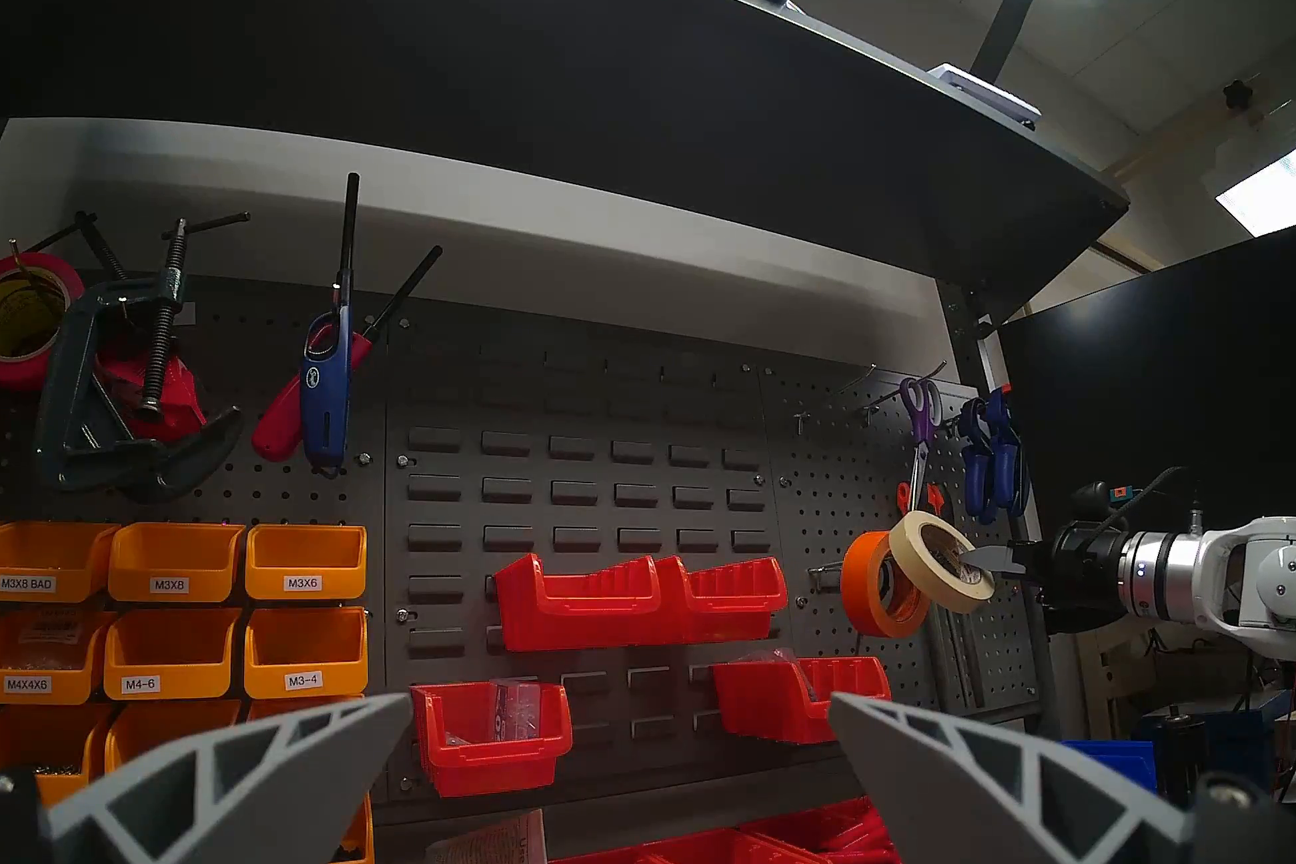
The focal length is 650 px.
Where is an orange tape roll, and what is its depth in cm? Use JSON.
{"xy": [882, 602], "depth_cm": 71.3}
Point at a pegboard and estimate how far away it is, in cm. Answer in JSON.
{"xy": [591, 446], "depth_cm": 71.5}
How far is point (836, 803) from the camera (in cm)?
68.6
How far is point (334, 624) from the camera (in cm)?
54.6
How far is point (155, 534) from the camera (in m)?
0.50
